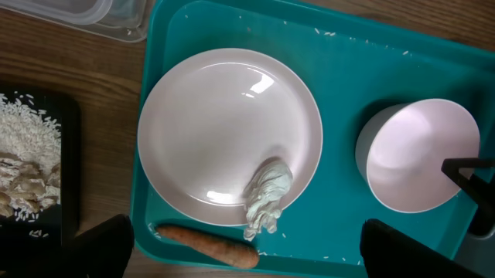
**Question:** Would a small pan to the left move the teal tray at 370,66 closer to the edge of the picture?
(a) yes
(b) no
**Answer:** (a) yes

**Question:** Hit the teal tray at 370,66 from its right side, as seen in the image: would it move toward the picture's middle?
(a) yes
(b) no
**Answer:** (a) yes

